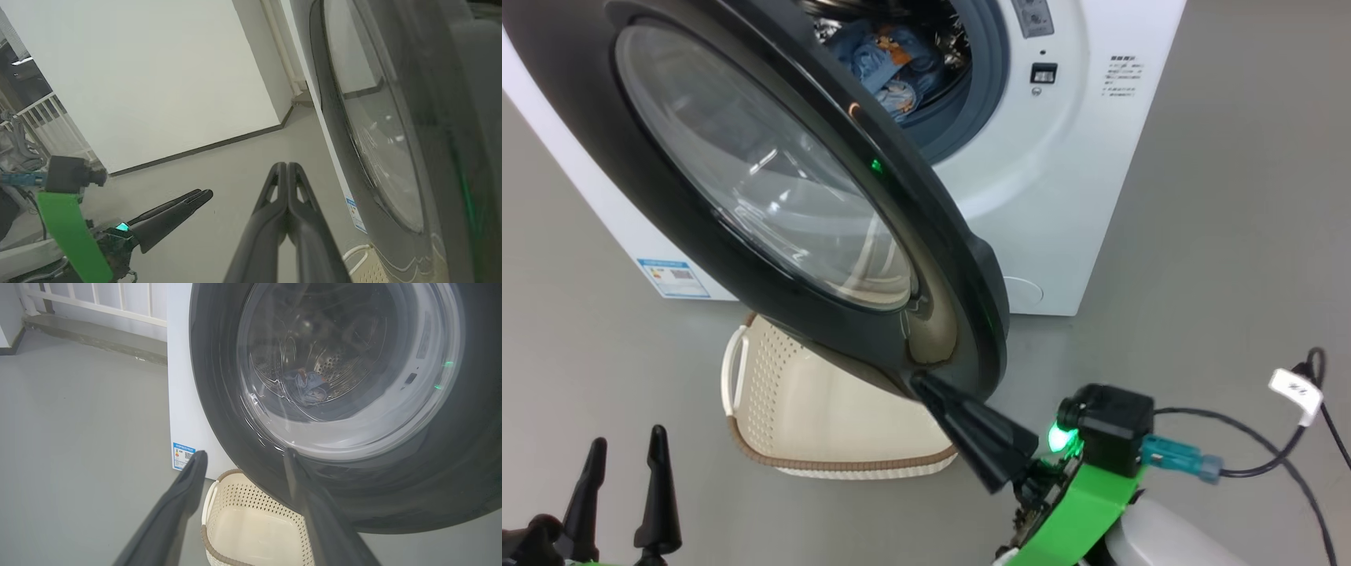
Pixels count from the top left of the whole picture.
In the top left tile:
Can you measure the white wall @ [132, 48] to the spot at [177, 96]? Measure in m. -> Around 0.44 m.
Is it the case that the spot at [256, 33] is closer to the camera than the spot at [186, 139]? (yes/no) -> Yes.
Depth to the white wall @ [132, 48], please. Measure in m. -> Around 1.74 m.
